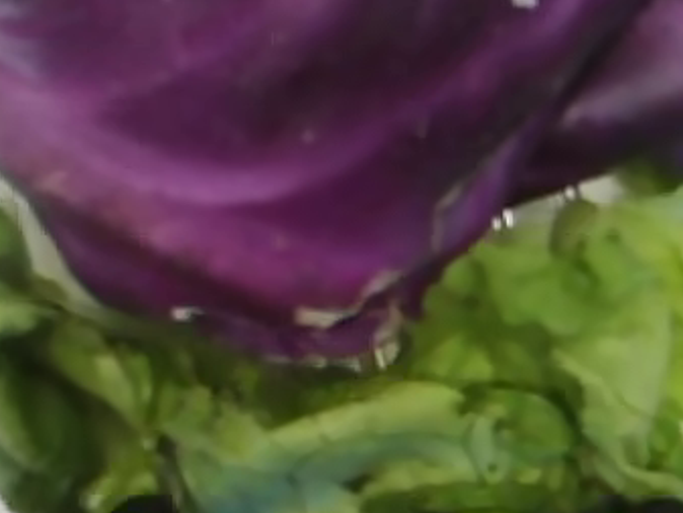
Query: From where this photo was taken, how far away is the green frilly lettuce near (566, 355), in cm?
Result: Approximately 10.9 centimetres
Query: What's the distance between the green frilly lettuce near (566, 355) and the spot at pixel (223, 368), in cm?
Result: Approximately 4.0 centimetres
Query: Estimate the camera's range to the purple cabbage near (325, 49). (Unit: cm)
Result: Approximately 10.0 centimetres
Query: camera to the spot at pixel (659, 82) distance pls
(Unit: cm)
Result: Approximately 11.3 centimetres
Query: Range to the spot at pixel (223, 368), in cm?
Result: Approximately 11.8 centimetres
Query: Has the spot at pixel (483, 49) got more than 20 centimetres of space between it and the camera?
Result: No
